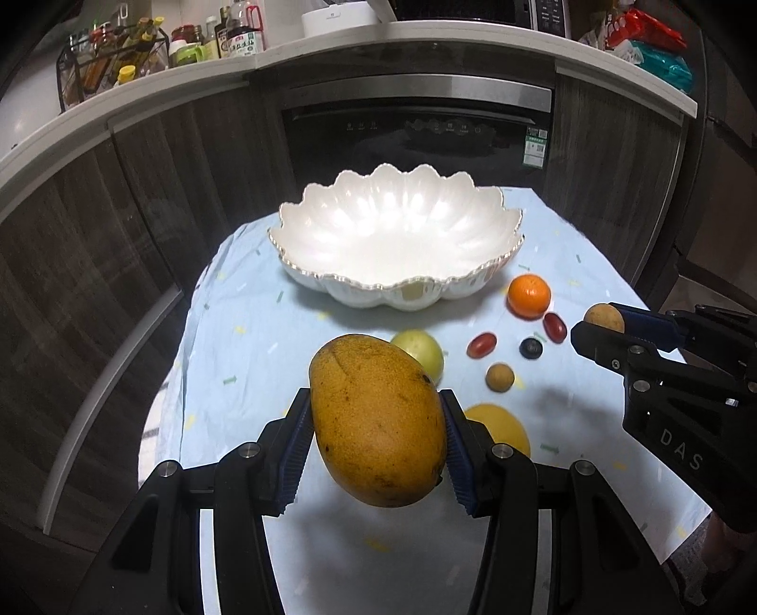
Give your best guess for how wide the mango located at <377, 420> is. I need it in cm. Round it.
5 cm

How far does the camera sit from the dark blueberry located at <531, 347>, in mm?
228 mm

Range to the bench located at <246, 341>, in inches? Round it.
11 in

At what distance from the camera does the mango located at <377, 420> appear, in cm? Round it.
9 cm

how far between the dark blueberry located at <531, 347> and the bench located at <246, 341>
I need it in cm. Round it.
27 cm

